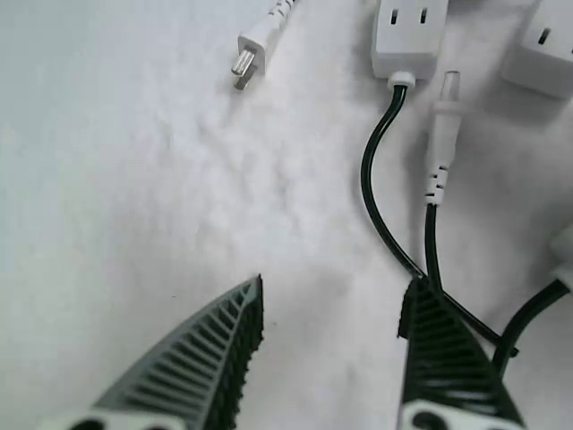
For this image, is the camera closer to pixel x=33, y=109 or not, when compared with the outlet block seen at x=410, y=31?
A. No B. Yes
A.
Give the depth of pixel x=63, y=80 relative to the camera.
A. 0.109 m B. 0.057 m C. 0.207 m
C.
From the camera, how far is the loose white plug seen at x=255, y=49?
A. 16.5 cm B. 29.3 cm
A.
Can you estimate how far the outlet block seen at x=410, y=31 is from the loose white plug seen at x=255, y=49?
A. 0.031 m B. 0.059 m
B.
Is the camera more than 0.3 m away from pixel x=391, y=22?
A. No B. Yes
A.
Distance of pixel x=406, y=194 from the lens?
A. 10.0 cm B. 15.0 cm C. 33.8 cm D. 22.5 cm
B.
